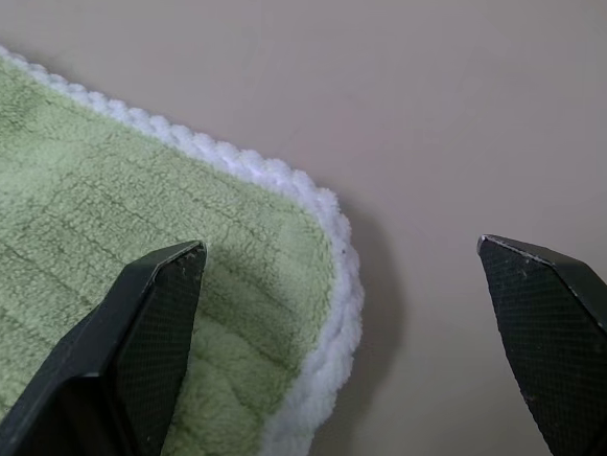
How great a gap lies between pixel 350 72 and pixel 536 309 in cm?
10.6

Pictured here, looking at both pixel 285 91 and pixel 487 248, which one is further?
pixel 285 91

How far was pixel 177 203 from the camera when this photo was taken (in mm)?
112

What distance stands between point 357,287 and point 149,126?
0.258 feet

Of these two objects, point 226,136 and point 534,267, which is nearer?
point 534,267

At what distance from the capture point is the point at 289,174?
0.115m

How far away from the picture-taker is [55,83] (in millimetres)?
131

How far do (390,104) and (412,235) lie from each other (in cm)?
5.2

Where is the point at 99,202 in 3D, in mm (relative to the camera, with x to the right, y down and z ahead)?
(-54, -7, 109)

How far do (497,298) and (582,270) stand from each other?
0.021m

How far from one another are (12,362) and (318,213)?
0.076 meters

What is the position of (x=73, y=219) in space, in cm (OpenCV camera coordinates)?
(-5.9, -0.2, 10.6)

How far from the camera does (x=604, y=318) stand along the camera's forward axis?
62mm

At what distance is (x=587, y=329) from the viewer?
63 mm

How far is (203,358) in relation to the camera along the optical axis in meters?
0.087

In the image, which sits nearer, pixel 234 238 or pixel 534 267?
pixel 534 267

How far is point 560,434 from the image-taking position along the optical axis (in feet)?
0.223

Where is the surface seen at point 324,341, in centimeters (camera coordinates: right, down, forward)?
(0.5, 2.6, 9.3)

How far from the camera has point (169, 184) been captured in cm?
11.4

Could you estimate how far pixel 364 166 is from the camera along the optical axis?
13.0 centimetres

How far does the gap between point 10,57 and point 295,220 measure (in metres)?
0.110
